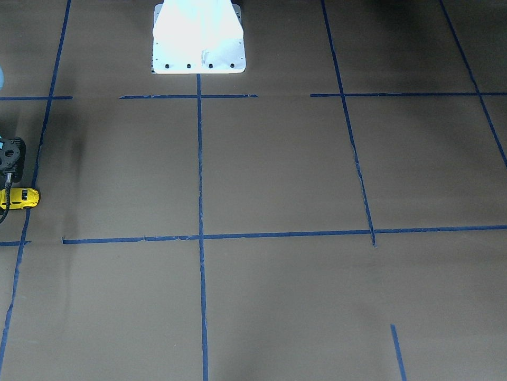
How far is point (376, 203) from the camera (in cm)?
88.8
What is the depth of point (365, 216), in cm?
87.6
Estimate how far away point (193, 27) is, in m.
0.972
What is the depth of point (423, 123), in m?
0.996
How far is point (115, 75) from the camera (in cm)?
101.4
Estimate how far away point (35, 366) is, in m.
0.713
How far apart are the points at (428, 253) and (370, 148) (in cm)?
29.4
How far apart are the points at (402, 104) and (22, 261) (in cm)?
103.8
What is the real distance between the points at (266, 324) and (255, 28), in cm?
85.1
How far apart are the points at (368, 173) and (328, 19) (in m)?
0.535
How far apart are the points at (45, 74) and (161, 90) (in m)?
0.325
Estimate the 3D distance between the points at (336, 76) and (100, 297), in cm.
85.2
